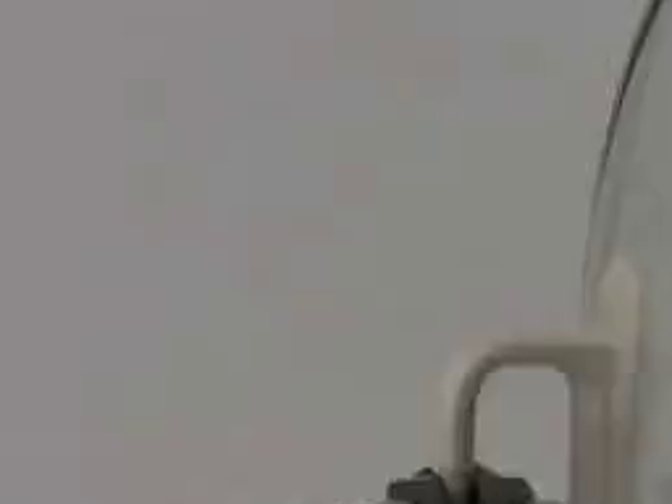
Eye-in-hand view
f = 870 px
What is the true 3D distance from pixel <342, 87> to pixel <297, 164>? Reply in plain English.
The distance is about 2.1 inches.
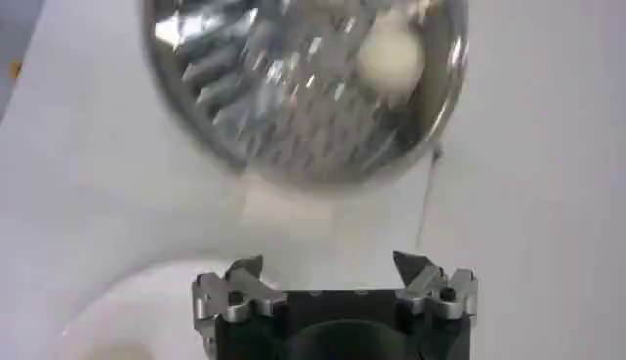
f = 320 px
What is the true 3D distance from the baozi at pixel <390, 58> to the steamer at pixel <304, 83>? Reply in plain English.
The distance is about 3.6 inches.
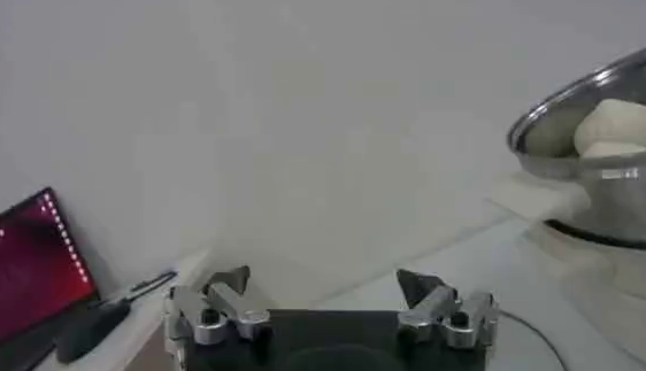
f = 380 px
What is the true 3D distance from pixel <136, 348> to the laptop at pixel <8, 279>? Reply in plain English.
The distance is about 20.2 inches.
